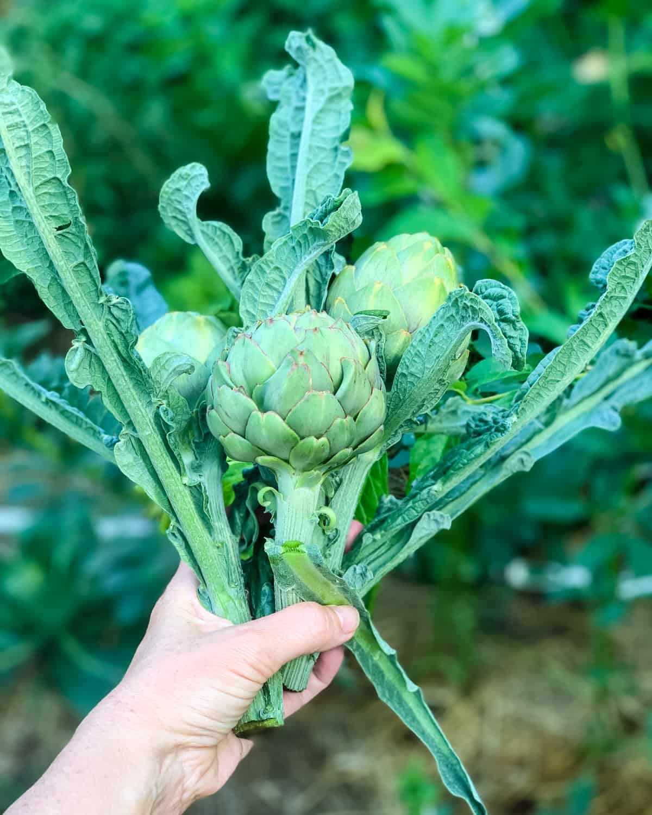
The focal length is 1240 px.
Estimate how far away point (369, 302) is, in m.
0.648
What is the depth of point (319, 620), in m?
0.651
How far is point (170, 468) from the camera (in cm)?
64.4
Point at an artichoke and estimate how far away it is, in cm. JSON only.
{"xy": [296, 394], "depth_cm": 59.7}
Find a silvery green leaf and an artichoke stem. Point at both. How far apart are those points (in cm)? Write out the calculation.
Silvery green leaf: pixel (306, 132), depth ≈ 71.1 cm
Artichoke stem: pixel (300, 531), depth ≈ 64.1 cm
Offset in the image plane ≈ 22.2 cm
Depth offset = 71.1 − 64.1 = 7.0 cm
Straight-line distance = √(offset in the image plane² + depth offset²) = √(22.2² + 7.0²) = 23.3 cm
